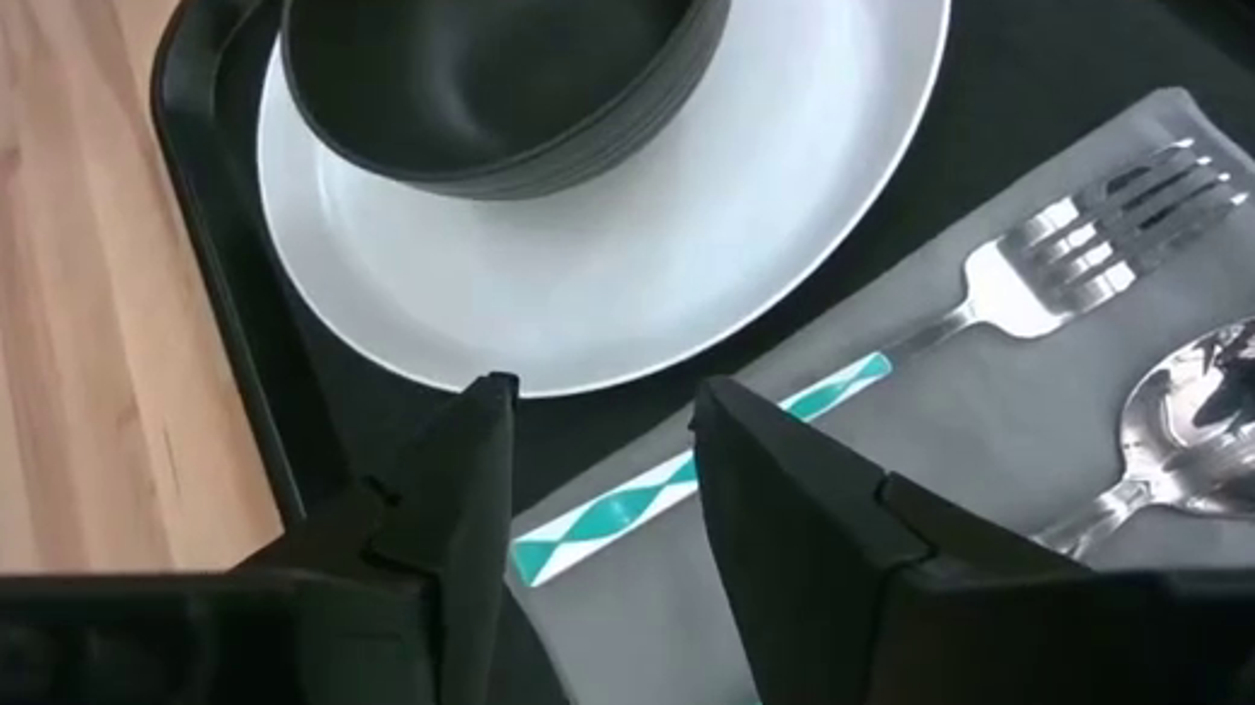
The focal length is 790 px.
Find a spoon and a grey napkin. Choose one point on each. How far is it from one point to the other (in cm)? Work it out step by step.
Spoon: at (1222, 409), depth: about 18.8 cm
Grey napkin: at (988, 421), depth: about 21.0 cm
Difference across the image: about 4.5 cm
Depth difference = 21.0 - 18.8 = 2.2 cm
Straight-line distance = sqrt(difference across the image^2 + depth difference^2) = sqrt(4.5^2 + 2.2^2) = 5.0 cm
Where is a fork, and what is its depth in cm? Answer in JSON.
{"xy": [1111, 230], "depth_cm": 21.0}
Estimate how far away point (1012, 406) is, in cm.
20.8
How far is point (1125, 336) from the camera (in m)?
0.20
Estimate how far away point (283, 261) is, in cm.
30.6
